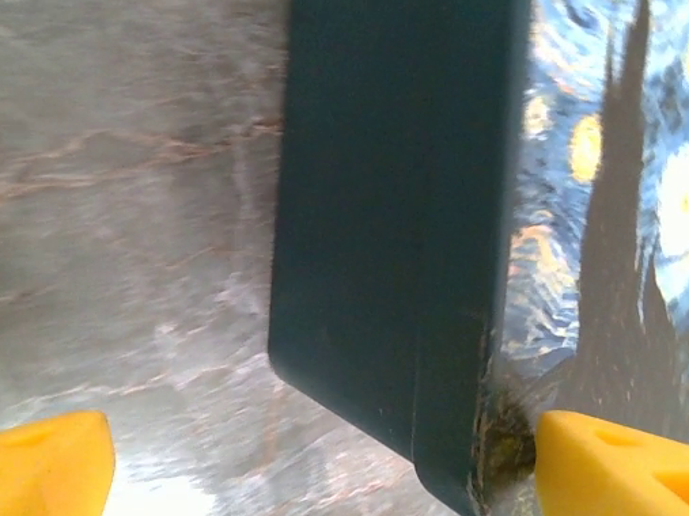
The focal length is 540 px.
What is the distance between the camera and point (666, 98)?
10.6 cm

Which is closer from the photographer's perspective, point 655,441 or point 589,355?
point 655,441

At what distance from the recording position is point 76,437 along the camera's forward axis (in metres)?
0.08

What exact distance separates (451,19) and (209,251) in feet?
0.26

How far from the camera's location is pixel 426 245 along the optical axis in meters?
0.10

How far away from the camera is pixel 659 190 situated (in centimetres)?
11.0

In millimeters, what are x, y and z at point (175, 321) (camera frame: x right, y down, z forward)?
(-42, 16, 131)

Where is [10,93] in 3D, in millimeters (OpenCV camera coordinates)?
(-68, -33, 103)

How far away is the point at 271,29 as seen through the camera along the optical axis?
13.5 centimetres

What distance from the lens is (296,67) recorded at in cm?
13.4

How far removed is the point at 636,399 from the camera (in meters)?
0.12

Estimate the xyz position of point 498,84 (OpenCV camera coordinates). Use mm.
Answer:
(24, -27, 83)

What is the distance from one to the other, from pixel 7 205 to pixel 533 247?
0.10m

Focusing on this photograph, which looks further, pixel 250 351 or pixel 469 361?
pixel 250 351

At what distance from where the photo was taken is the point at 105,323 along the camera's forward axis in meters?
0.12

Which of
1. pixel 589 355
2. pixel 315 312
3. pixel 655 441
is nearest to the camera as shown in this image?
pixel 655 441

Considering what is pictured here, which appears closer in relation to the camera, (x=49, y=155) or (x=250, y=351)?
(x=49, y=155)

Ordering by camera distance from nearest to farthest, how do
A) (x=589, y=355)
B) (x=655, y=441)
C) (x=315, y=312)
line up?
(x=655, y=441) < (x=589, y=355) < (x=315, y=312)

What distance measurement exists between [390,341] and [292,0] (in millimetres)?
91

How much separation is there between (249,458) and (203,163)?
8.2 centimetres

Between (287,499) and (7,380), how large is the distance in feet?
0.28

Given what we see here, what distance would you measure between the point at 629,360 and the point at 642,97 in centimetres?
5.2

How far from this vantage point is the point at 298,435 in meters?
0.16
